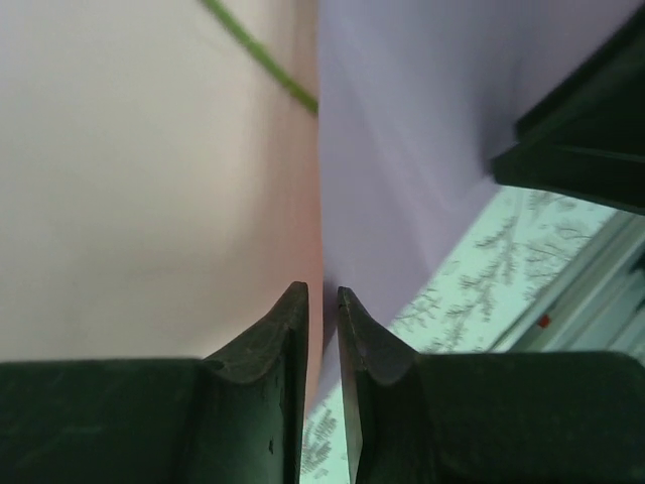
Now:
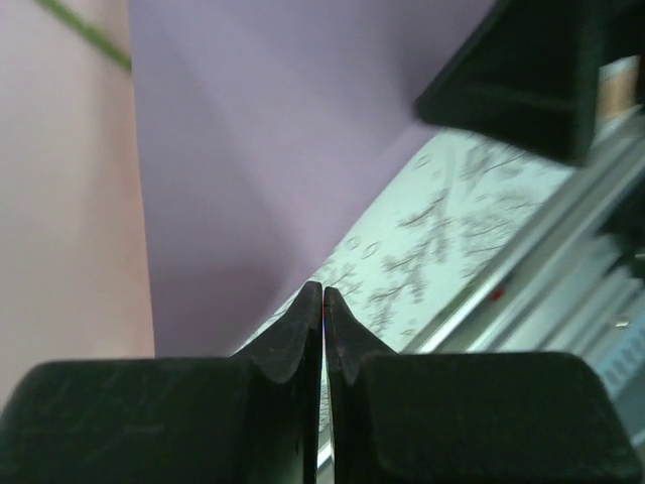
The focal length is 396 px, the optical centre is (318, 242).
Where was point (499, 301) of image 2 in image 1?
[547, 328]
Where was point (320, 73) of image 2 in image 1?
[422, 100]
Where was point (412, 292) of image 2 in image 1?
[482, 311]
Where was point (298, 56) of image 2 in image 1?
[405, 84]
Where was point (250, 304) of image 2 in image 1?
hidden
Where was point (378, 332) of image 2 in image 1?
[451, 347]
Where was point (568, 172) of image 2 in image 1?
[613, 210]
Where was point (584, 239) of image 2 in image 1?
[622, 272]
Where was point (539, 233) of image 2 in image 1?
[587, 263]
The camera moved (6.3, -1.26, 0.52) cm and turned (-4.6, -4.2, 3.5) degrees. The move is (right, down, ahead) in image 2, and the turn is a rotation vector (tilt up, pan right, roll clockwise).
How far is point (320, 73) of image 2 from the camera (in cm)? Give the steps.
Same point in image 1: (422, 100)
Lens distortion: small
With the camera's turn undone = (422, 100) rotated by (4.6, 4.2, -3.5) degrees = (447, 52)
Shift in x = 447 - 320 = 127 px
Pixels from centre = 447 - 318 = 129 px
Depth = (focal length · move right - pixels from centre · move ahead) / shift = (396 · 6.3 - 129 · 0.52) / 127 = (2494.8 - 67.08) / 127 = 2427.72 / 127 = 19.1 cm
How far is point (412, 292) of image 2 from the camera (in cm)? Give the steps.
Same point in image 1: (482, 311)
Lens distortion: small
With the camera's turn undone = (482, 311) rotated by (4.6, 4.2, -3.5) degrees = (518, 269)
Shift in x = 518 - 412 = 106 px
Pixels from centre = 518 - 318 = 200 px
Depth = (focal length · move right - pixels from centre · move ahead) / shift = (396 · 6.3 - 200 · 0.52) / 106 = (2494.8 - 104) / 106 = 2390.8 / 106 = 22.6 cm
